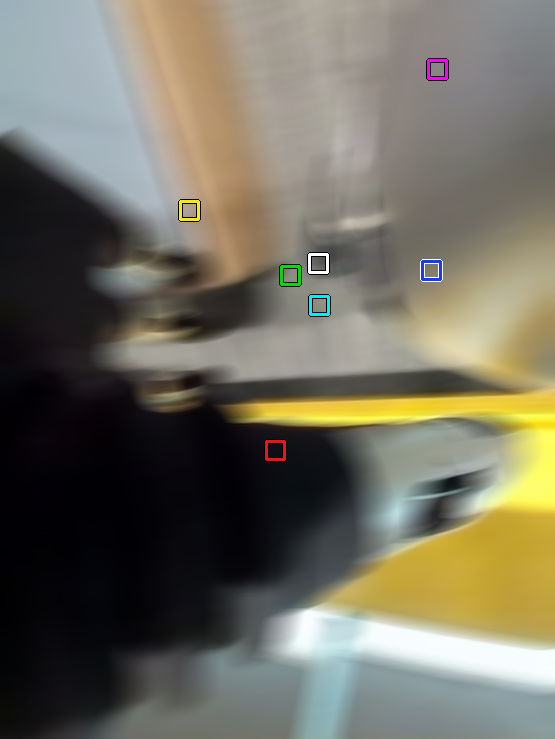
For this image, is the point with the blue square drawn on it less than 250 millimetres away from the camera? yes
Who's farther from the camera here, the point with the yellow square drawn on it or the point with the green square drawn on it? point with the green square drawn on it
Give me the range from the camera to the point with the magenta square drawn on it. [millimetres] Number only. 101
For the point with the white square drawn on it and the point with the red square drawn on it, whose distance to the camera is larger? point with the white square drawn on it
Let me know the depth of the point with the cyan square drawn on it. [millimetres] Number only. 607
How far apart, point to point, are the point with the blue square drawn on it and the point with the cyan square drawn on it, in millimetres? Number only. 501
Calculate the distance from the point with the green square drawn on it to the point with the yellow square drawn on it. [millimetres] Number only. 215
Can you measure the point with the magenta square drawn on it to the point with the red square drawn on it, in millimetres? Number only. 117
